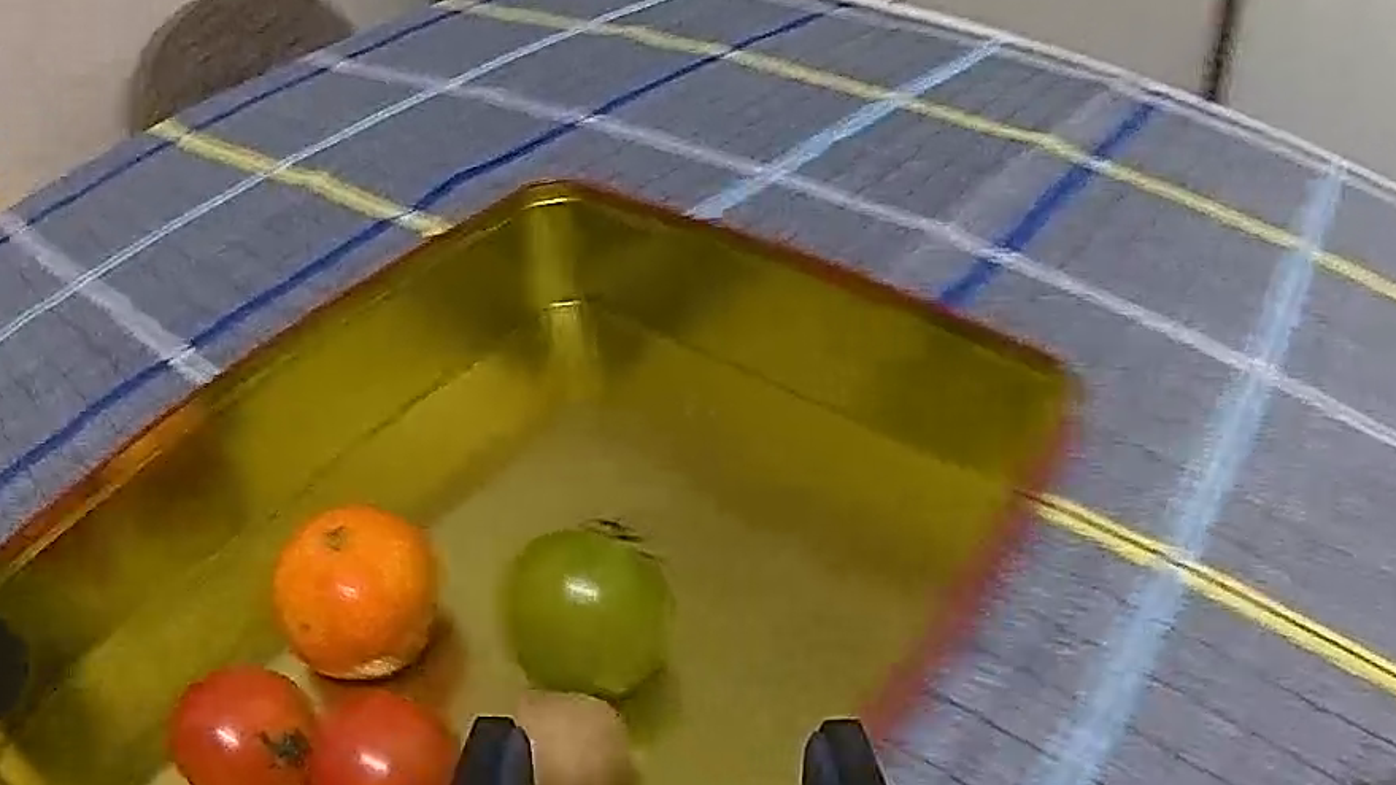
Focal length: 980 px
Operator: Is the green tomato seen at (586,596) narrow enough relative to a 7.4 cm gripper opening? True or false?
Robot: true
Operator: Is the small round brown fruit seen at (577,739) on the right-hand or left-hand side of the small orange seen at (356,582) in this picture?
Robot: right
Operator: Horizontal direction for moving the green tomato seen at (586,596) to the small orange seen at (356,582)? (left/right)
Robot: left
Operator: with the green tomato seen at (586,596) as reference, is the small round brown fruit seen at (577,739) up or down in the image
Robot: down
